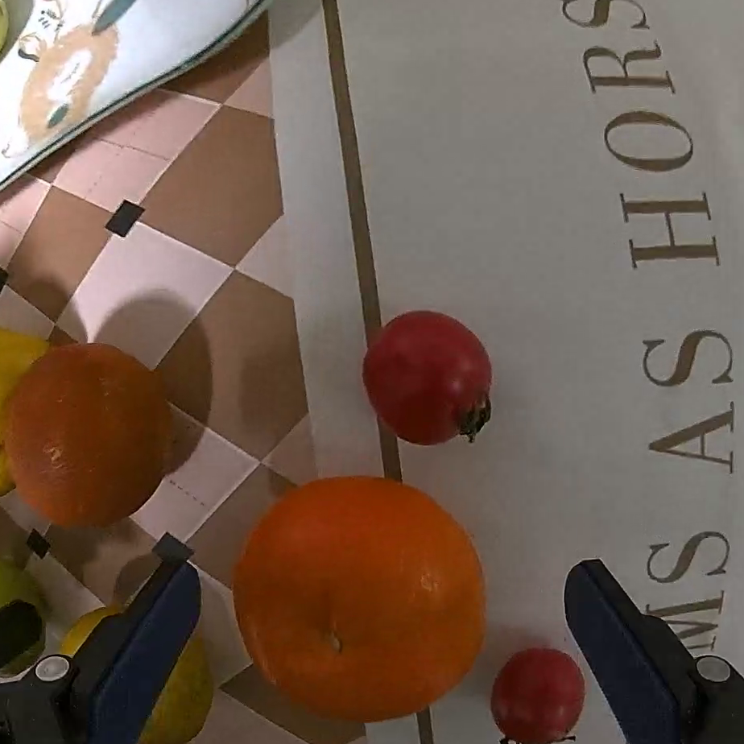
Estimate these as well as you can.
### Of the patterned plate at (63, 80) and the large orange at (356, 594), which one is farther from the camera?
The more distant is the patterned plate.

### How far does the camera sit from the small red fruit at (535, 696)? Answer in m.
About 0.121 m from the camera.

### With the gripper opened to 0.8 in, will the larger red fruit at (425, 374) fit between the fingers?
no

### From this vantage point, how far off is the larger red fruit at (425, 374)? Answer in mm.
Somewhere near 111 mm.

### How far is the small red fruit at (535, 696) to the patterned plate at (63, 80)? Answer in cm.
Estimated: 28.1 cm.

